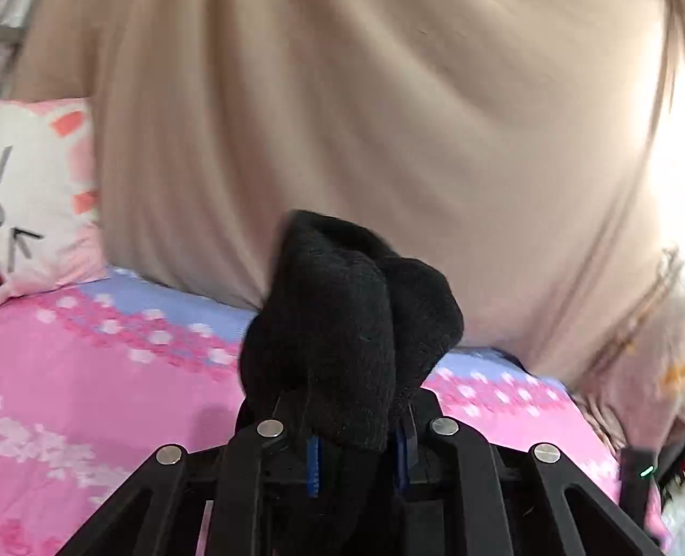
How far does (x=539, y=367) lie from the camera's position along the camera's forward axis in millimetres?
791

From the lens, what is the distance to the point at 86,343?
15.23 inches

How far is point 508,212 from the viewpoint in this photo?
1.706 ft

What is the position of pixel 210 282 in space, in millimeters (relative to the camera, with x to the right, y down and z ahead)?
(-256, 9, 608)

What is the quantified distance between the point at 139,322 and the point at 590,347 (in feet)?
3.65

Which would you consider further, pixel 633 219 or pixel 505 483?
pixel 633 219

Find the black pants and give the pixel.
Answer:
(353, 318)

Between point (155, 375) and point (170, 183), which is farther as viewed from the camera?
point (170, 183)

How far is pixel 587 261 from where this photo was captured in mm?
632

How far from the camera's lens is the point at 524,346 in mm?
785

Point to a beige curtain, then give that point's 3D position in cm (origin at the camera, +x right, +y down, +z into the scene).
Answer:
[385,107], at (5.7, -23.3, 41.1)

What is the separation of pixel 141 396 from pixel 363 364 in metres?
0.41

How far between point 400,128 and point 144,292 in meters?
0.54

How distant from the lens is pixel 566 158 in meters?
0.47

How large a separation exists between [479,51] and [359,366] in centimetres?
48.1

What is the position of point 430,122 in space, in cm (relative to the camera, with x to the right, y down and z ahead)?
(12.1, -21.9, 42.3)

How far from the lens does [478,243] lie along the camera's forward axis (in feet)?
1.80

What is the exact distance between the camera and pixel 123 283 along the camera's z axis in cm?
56.1

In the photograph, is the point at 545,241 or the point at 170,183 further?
the point at 545,241
